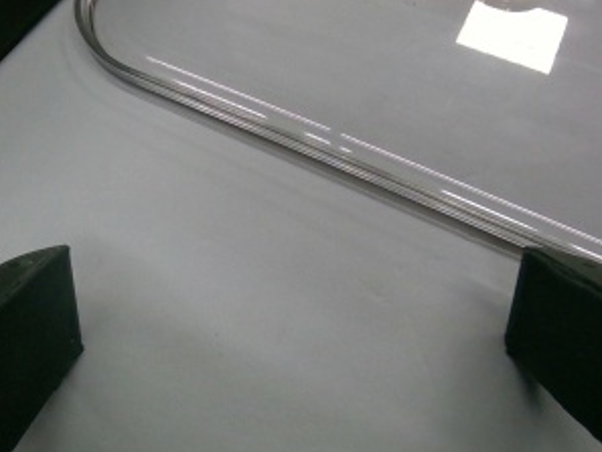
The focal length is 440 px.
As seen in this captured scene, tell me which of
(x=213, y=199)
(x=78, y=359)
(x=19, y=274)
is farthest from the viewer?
(x=213, y=199)

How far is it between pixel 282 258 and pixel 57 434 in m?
0.082

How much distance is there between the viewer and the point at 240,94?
0.165m

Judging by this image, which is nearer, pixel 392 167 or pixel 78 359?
pixel 78 359

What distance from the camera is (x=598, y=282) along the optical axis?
87mm

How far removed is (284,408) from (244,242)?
5.2 cm

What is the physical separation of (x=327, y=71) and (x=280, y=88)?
0.019m

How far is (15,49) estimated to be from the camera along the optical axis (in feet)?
0.553

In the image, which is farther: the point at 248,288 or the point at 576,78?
the point at 576,78

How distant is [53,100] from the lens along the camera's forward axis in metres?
0.160

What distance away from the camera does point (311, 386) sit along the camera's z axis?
126mm

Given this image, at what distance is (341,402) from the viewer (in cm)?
12.5

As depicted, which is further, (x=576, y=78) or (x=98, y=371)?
(x=576, y=78)

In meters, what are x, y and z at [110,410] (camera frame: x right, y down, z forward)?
(-0.054, 0.053, 0.119)

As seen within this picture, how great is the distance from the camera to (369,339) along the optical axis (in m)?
0.132

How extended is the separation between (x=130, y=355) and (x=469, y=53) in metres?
0.165

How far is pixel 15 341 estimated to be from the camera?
0.246 ft

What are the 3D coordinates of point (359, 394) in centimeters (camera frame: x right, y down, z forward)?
(1.6, 4.8, 12.6)

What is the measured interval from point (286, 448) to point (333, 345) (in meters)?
0.031

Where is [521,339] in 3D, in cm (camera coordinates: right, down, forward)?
(4.9, 2.6, 10.4)

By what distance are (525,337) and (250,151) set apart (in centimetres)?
10.1

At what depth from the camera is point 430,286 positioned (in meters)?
0.140

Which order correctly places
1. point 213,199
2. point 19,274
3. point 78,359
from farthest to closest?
1. point 213,199
2. point 78,359
3. point 19,274
